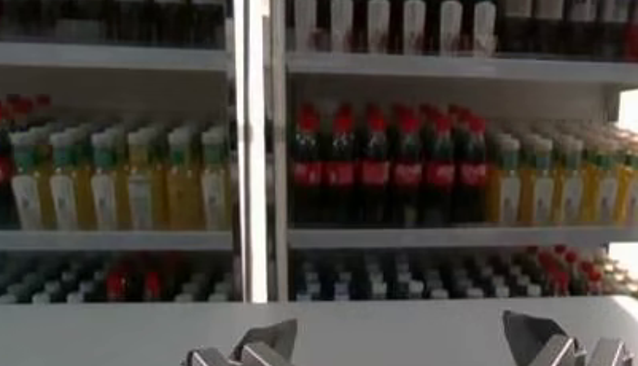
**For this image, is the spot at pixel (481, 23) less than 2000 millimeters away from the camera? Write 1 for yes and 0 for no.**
1

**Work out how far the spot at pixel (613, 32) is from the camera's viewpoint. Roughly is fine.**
about 108 centimeters

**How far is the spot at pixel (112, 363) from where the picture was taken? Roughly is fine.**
about 48 centimeters

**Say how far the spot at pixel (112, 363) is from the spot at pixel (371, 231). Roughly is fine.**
about 69 centimeters

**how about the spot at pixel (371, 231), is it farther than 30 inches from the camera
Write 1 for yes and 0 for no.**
1

